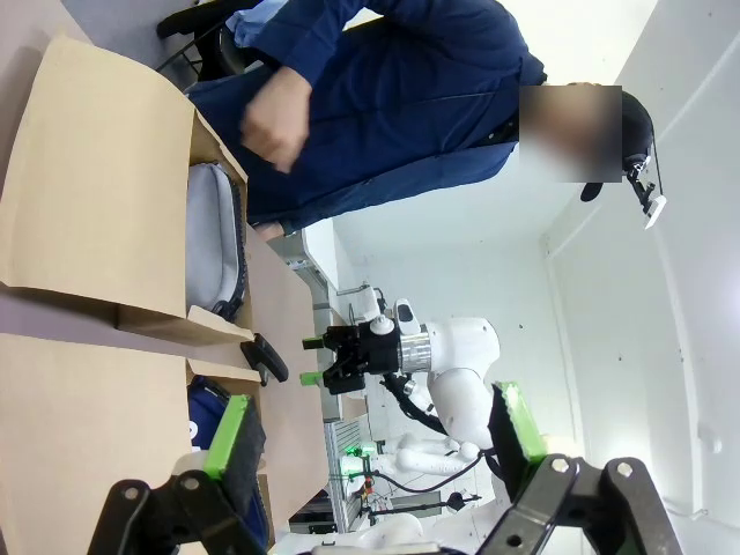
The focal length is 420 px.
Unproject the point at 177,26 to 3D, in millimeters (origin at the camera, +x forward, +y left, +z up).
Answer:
(1527, 883, 1182)

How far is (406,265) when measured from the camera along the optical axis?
3907 mm

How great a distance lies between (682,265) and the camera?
1946 mm

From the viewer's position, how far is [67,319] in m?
0.294

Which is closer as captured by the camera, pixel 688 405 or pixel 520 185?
pixel 688 405

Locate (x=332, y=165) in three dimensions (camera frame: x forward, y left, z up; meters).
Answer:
(0.780, 0.072, 0.225)

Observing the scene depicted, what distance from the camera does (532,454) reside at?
0.330 feet

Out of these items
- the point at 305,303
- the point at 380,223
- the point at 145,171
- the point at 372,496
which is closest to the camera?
the point at 145,171

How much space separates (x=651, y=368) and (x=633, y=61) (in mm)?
1992

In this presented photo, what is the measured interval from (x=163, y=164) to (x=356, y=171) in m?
0.483

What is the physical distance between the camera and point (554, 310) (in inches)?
146.32

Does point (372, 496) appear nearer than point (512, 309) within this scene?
Yes

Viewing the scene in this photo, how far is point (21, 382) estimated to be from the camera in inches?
7.47

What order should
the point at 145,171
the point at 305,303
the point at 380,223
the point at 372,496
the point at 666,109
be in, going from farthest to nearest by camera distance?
1. the point at 380,223
2. the point at 372,496
3. the point at 666,109
4. the point at 305,303
5. the point at 145,171

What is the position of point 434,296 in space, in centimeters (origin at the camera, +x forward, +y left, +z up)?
(383.2, -59.0, -11.8)

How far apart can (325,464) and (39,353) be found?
3.326ft

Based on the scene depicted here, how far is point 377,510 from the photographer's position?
2436 millimetres

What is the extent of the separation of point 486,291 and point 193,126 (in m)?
3.624

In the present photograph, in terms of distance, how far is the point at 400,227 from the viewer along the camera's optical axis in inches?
135.88

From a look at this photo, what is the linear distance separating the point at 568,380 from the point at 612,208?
1.683 m

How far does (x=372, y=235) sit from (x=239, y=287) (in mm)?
3033

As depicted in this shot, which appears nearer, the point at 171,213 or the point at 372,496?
the point at 171,213

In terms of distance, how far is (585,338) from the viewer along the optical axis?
3.182 metres
